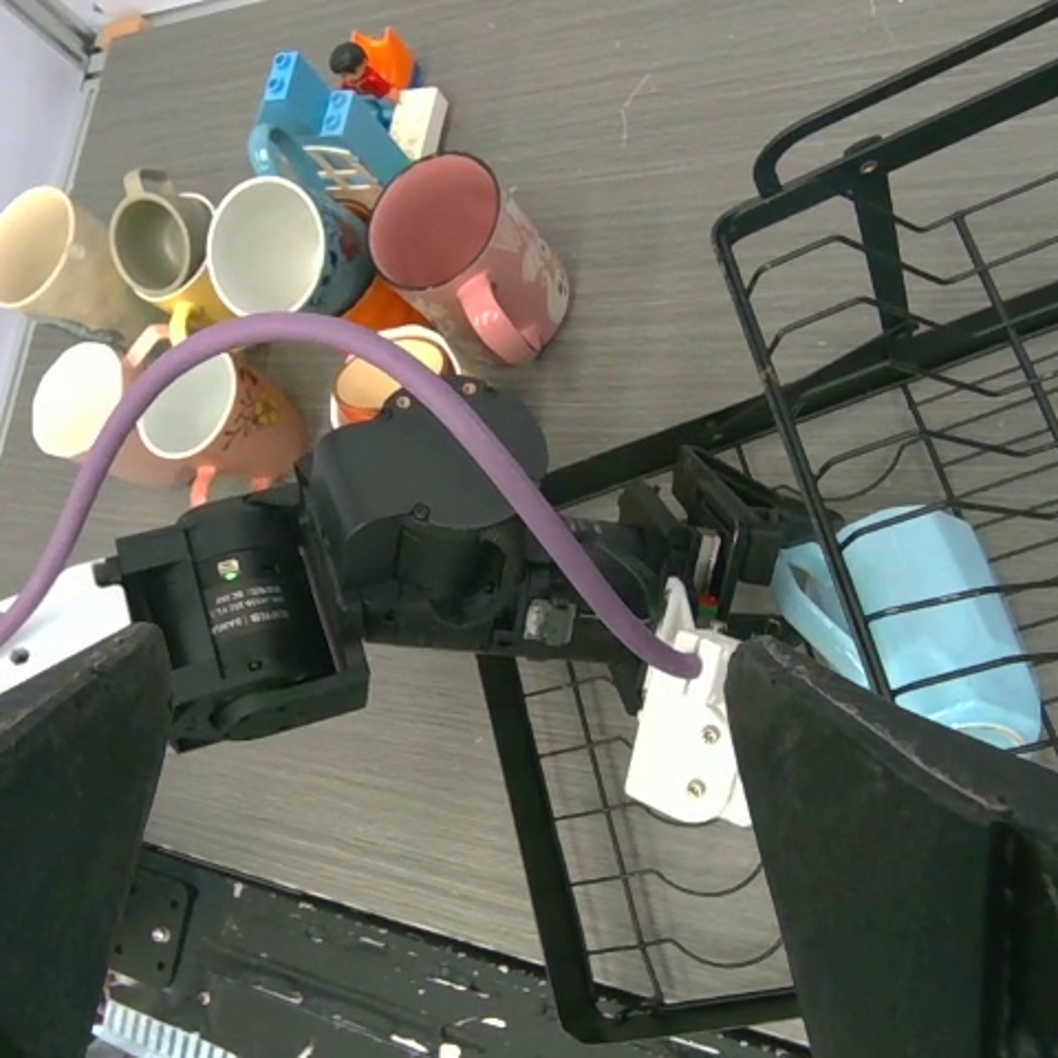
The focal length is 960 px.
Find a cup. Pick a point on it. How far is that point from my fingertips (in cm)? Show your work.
Where the fingertips would meet: at (445, 656), depth ≈ 14.9 cm
Cup: at (51, 274), depth ≈ 64.8 cm
Ahead = object depth - fingertip depth = 64.8 - 14.9 = 49.9 cm
Right of the fingertips ≈ -27.9 cm
Down from the fingertips ≈ -20.0 cm
Distance = √(ahead² + right² + down²) = √(49.9² + (-27.9)² + (-20.0)²) = 60.6 cm
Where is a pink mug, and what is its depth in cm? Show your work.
Pixel: (466, 258)
Opposite edges: (393, 181), (549, 337)
Apparent span = √((549 - 393)² + (337 - 181)²) = 221 px
Real span ≈ 13.1 cm
Distance from the camera = focal length × real span / apparent span = 960 × 13.1 / 221 = 56.9 cm
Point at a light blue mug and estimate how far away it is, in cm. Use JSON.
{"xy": [913, 560], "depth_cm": 40.9}
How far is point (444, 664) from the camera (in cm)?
60.3
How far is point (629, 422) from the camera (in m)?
0.585
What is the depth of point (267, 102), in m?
0.571
